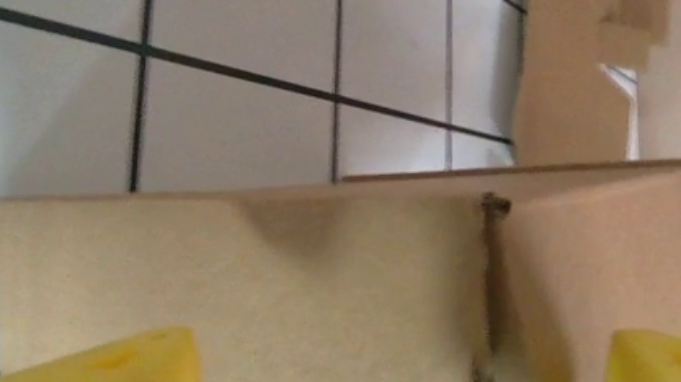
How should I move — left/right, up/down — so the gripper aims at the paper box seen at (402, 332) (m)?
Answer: Right: 0.000 m and up: 0.001 m
